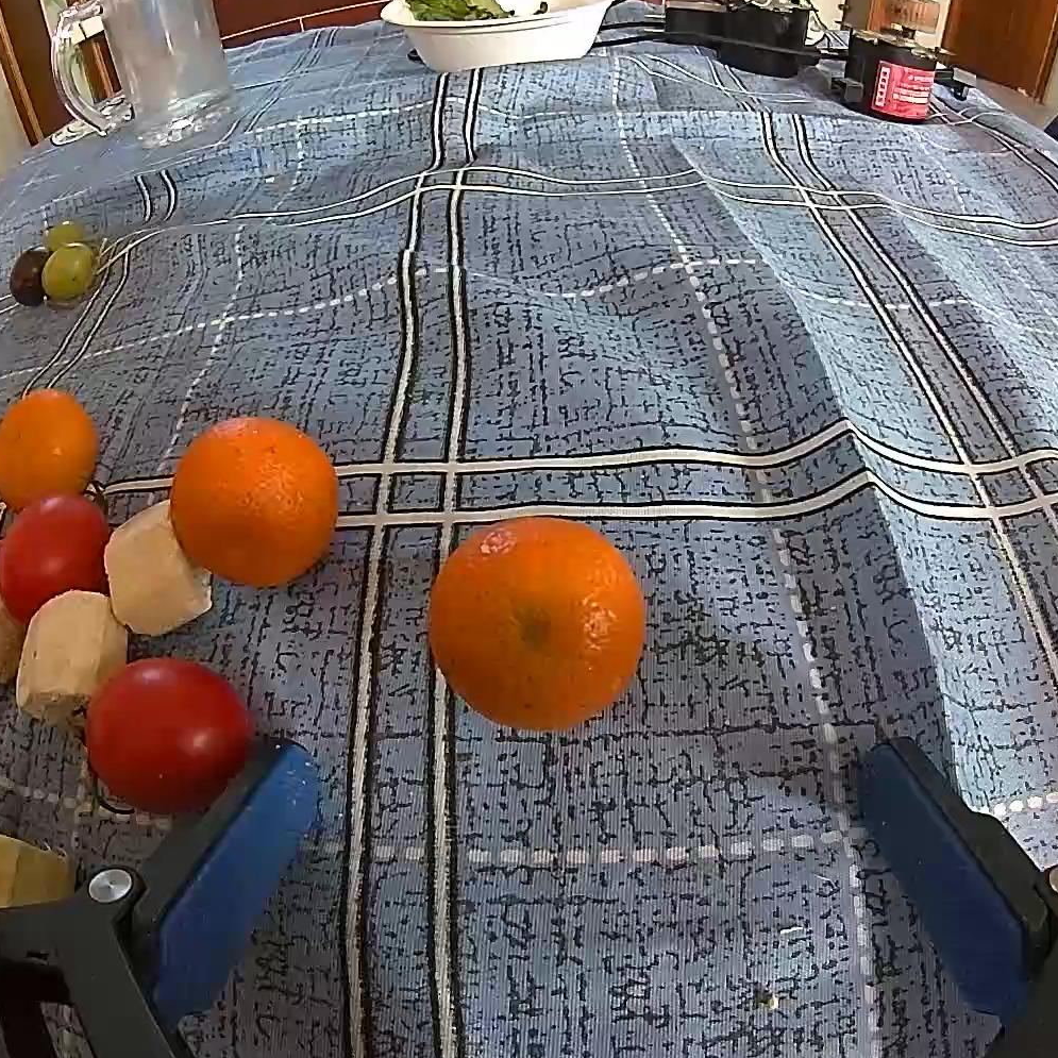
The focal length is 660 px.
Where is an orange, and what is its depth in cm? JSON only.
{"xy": [535, 615], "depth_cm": 9.7}
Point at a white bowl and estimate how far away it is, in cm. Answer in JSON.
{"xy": [558, 34], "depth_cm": 28.7}
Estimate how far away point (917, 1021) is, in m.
0.082
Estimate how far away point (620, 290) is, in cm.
18.3
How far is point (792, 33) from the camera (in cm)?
31.6
